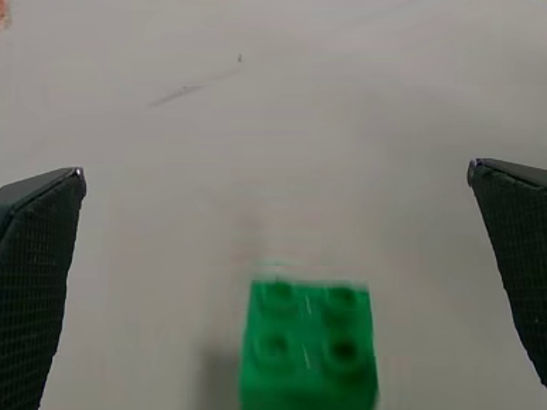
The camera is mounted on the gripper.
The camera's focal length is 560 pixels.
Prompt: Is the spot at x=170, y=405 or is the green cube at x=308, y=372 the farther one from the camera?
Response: the spot at x=170, y=405

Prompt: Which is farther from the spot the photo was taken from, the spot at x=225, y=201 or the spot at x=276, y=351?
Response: the spot at x=225, y=201

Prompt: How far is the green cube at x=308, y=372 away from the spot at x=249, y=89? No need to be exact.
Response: ~19 centimetres

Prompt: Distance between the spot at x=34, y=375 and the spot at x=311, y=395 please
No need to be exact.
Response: ~7 centimetres

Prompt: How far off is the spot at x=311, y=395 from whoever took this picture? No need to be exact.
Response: ~13 centimetres

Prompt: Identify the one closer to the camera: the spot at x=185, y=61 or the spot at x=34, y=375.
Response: the spot at x=34, y=375

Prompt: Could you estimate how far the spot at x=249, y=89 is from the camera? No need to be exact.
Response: ~30 centimetres

